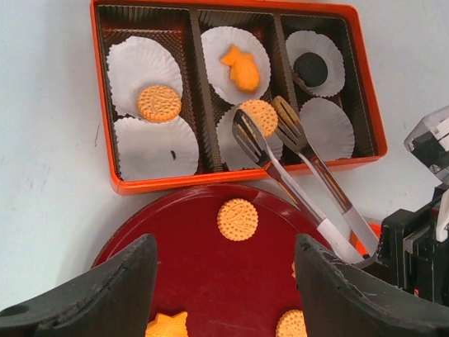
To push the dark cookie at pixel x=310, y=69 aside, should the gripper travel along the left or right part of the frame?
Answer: right
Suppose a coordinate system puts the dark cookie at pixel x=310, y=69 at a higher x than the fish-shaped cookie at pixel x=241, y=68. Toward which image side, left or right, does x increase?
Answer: right
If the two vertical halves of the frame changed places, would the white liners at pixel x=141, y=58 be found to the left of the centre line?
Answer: no
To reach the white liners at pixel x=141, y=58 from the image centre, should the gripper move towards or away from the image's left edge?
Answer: towards
